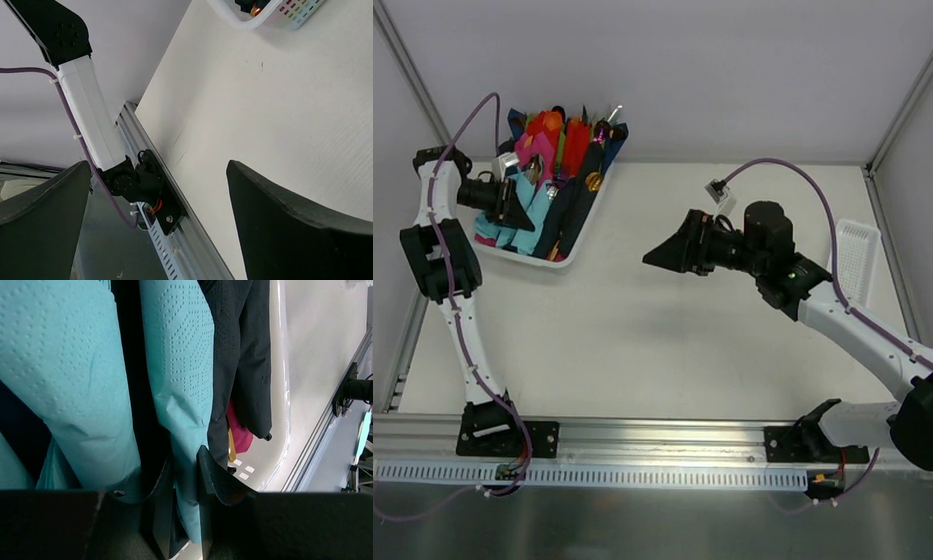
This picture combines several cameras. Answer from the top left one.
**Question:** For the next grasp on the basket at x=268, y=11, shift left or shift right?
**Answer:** Easy: right.

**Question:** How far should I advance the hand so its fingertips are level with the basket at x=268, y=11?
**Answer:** Close to 0.236 m.

